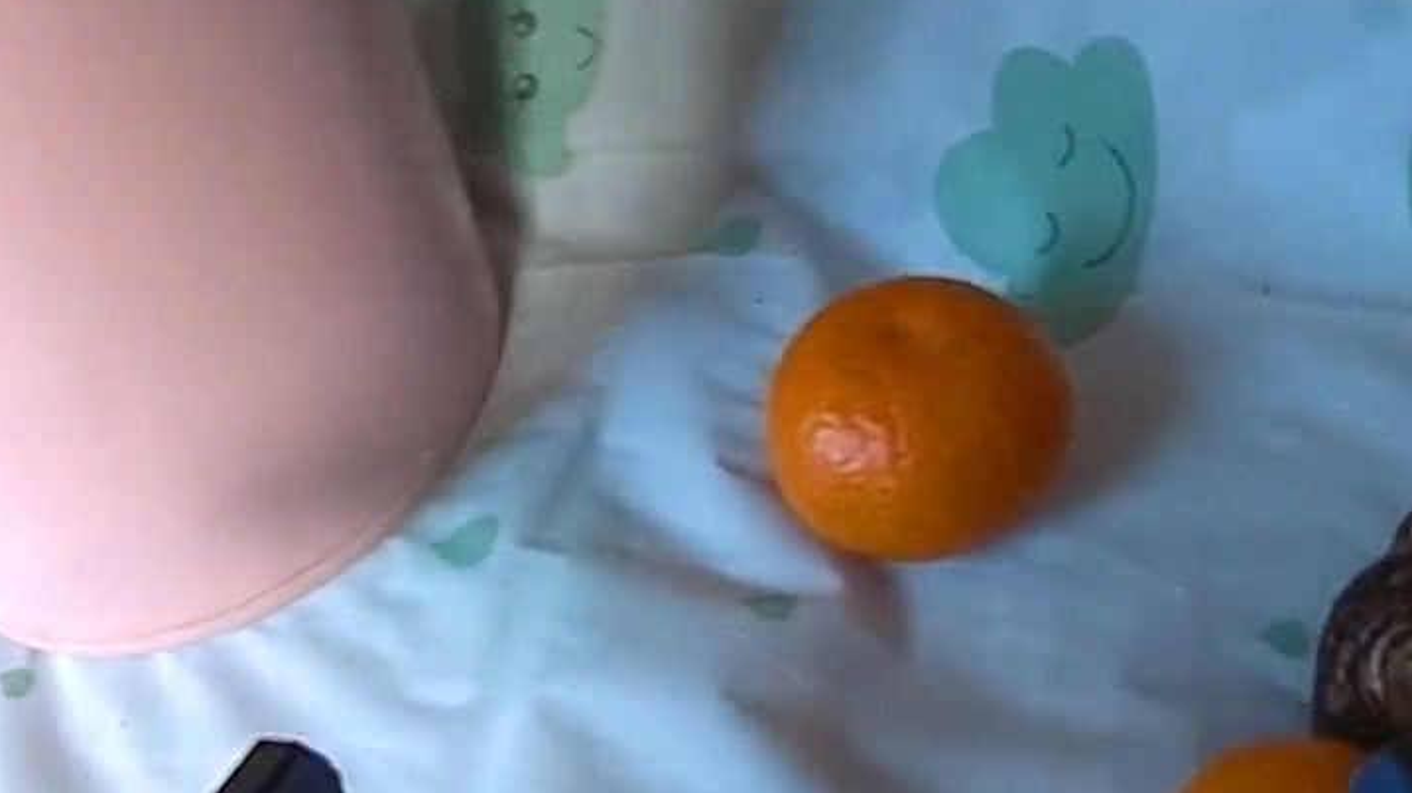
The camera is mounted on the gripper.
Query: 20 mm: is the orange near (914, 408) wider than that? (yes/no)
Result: yes
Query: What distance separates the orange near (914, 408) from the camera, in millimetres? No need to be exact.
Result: approximately 175 mm
